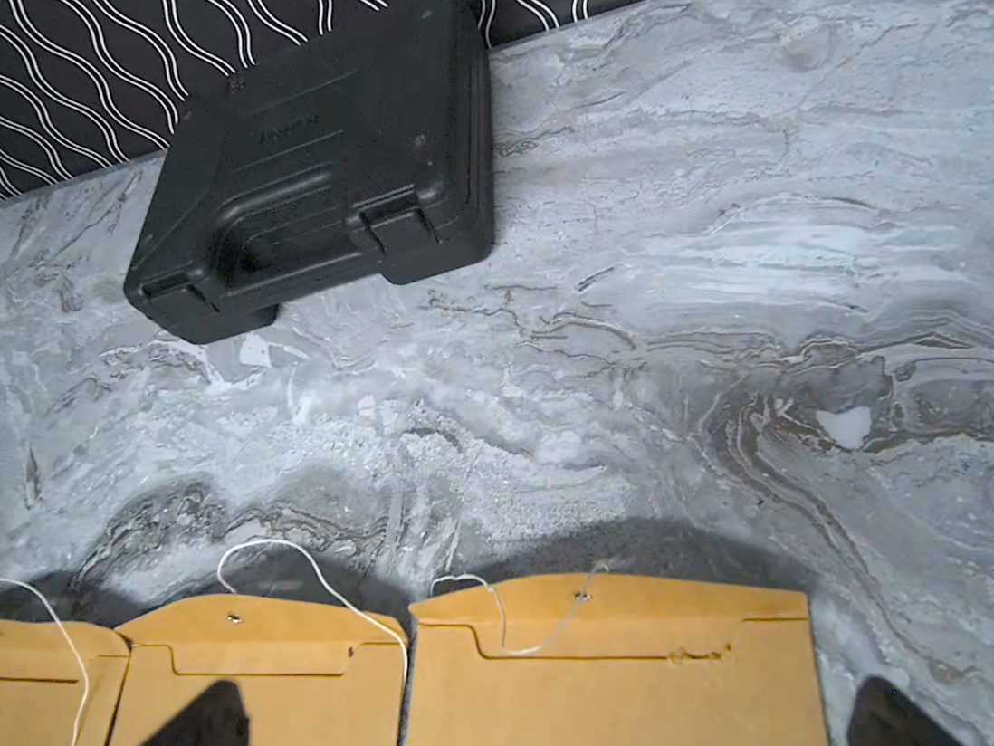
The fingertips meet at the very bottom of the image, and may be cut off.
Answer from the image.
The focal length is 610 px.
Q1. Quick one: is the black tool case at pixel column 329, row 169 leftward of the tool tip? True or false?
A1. True

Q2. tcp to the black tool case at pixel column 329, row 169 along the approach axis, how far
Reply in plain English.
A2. Only counting the approach direction, the black tool case at pixel column 329, row 169 is forward of the fingertip plane by 31.1 centimeters.

